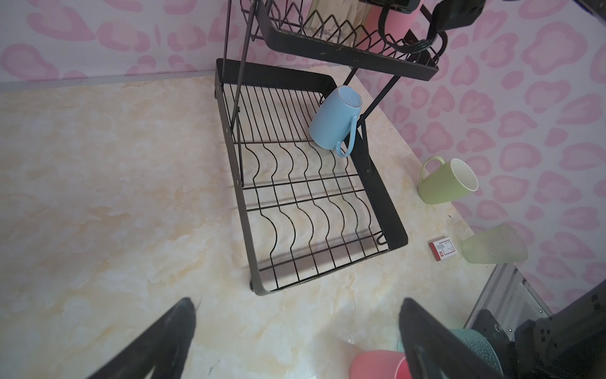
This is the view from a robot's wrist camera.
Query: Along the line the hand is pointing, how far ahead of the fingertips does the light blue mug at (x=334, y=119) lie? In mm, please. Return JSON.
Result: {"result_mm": 367}
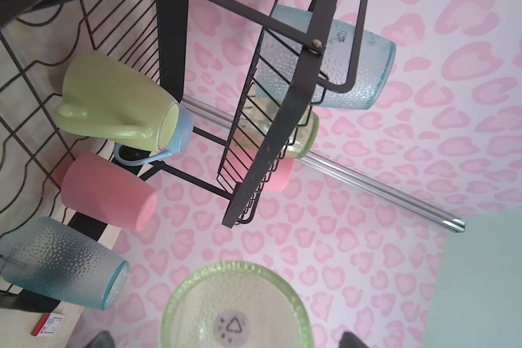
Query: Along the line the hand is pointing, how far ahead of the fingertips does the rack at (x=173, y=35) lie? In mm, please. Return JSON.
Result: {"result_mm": 419}
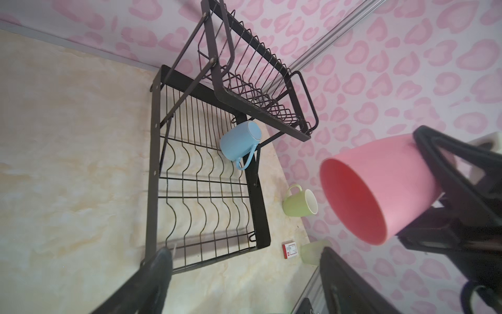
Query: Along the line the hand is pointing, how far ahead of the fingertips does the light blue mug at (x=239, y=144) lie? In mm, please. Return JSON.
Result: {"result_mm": 370}
